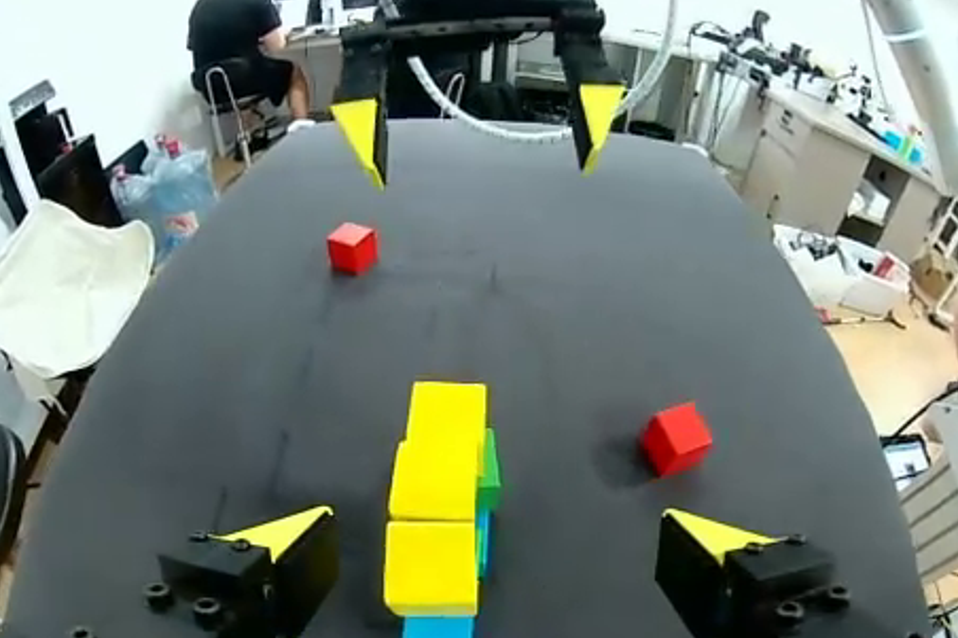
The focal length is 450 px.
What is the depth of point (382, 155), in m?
0.175
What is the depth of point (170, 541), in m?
0.202
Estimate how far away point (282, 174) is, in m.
0.502
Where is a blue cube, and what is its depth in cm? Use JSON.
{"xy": [429, 634], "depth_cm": 16.6}
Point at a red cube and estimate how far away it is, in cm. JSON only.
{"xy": [675, 439], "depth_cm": 24.2}
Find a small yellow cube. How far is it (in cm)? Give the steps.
Pixel: (444, 408)
Endpoints: (407, 422), (483, 428)
Size in the image = √((483 - 407)² + (428 - 422)²) = 76 px
True size ≈ 3.1 cm
Distance from the camera = focal length × true size / size in the image = 450 × 3.1 / 76 = 18.4 cm
